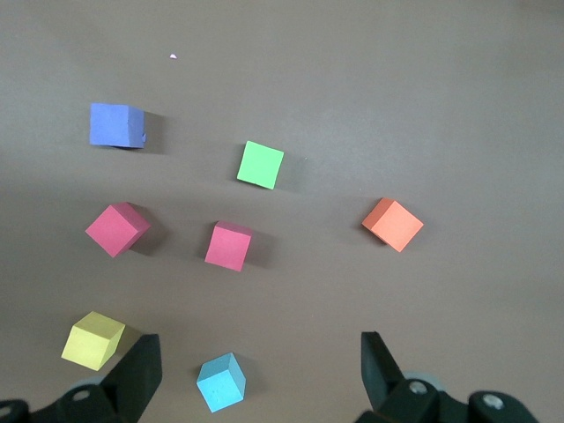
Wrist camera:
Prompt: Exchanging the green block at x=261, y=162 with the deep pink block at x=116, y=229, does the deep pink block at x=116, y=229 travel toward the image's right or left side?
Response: right

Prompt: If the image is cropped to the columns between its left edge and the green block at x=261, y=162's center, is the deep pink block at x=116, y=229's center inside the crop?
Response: yes

